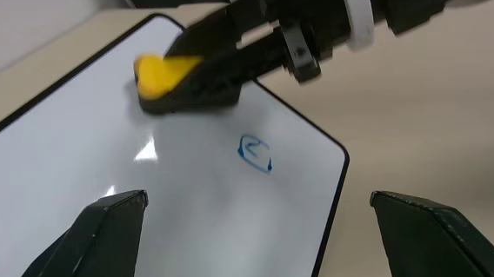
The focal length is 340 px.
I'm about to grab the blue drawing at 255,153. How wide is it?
My estimate is 2.8cm.
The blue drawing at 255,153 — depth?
I'd estimate 24.5cm.
